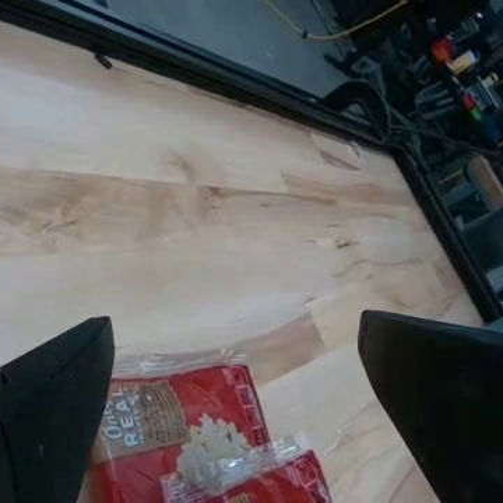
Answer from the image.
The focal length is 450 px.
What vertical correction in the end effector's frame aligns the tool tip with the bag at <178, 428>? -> 7.3 cm down.
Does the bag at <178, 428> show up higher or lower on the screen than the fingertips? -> Lower.
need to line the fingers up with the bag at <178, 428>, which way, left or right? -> Left.
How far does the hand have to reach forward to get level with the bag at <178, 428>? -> Around 5.3 cm.
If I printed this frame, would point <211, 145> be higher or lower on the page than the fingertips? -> Higher.
